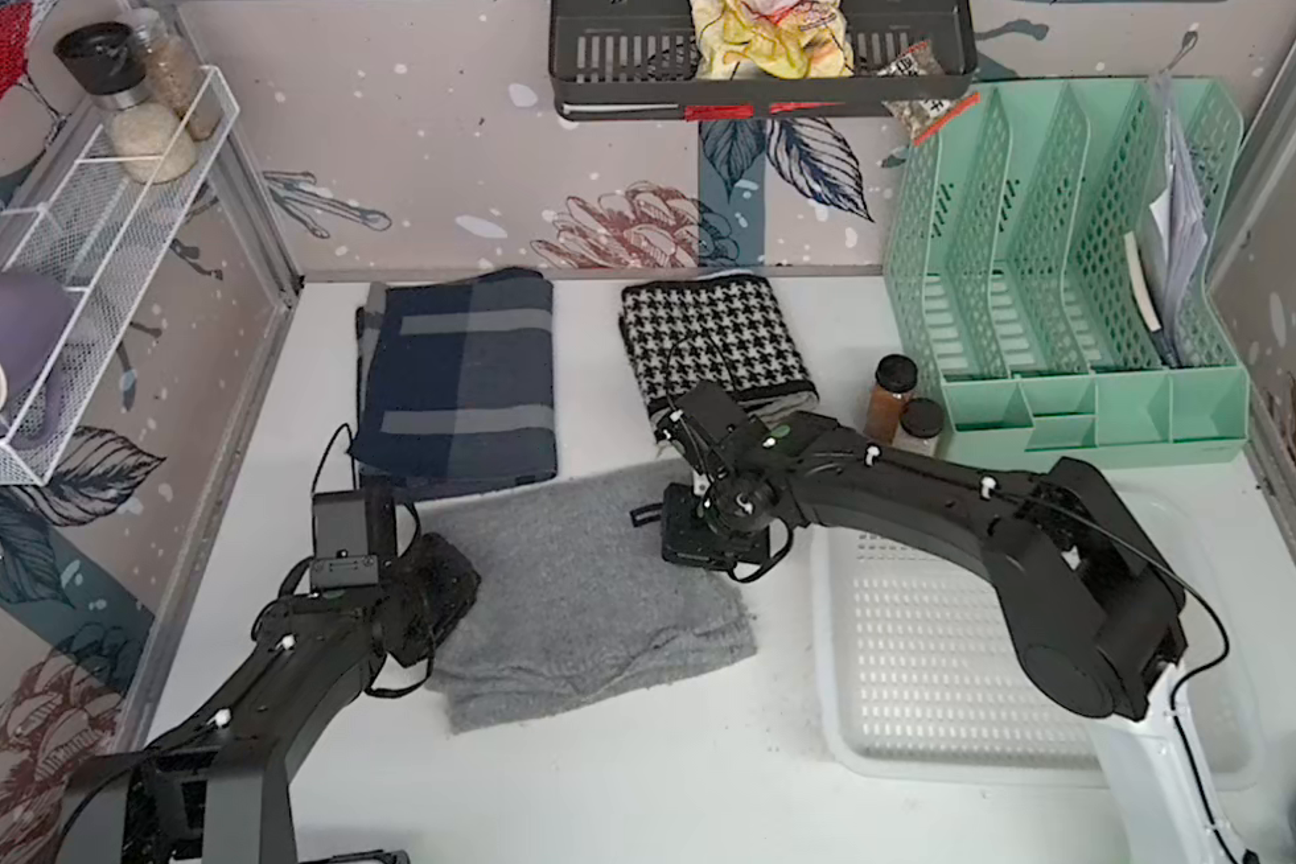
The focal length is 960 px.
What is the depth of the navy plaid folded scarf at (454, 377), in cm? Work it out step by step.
Physical size ≈ 23.2 cm
Edge pixels: (354, 377), (554, 377)
Size in pixels = 554 − 354 = 200 px
Depth = focal length × physical size ÷ size in pixels = 960 × 23.2 ÷ 200 = 111.4 cm
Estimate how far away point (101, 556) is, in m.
0.91
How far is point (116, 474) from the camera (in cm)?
94.7
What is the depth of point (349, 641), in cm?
61.9
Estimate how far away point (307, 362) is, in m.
1.17
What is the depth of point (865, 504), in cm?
65.0
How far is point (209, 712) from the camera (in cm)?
50.8
